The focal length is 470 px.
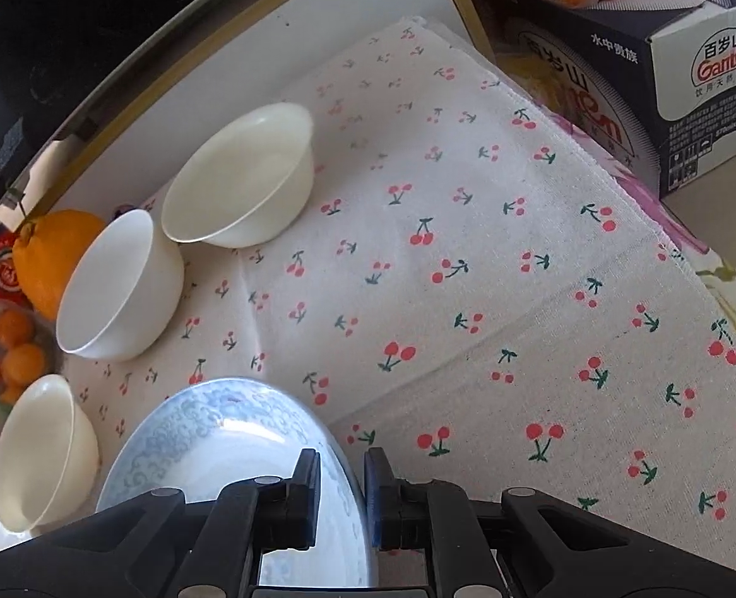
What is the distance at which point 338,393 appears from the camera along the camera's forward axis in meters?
0.206

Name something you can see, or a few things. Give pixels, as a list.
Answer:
- cardboard box (719, 79)

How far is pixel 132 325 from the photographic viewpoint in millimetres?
254

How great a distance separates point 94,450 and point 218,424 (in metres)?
0.135

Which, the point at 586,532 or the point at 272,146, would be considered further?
the point at 272,146

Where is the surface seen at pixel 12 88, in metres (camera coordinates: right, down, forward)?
(-0.272, -0.175, 0.264)

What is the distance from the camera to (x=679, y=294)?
0.153m

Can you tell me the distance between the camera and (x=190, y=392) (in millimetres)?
185

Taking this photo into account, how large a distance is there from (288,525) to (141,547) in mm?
33

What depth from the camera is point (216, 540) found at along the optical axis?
0.218 ft

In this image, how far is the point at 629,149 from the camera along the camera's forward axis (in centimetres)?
49.2

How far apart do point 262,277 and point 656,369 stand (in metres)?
0.208

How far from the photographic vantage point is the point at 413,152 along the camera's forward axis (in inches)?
10.32

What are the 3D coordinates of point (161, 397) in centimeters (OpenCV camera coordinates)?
(-12.4, 5.8, 26.0)

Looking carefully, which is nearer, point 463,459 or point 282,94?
point 463,459

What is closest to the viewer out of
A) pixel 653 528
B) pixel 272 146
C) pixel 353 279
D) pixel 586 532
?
pixel 586 532

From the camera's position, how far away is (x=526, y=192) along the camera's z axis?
0.209 metres

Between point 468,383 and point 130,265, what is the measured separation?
254 millimetres
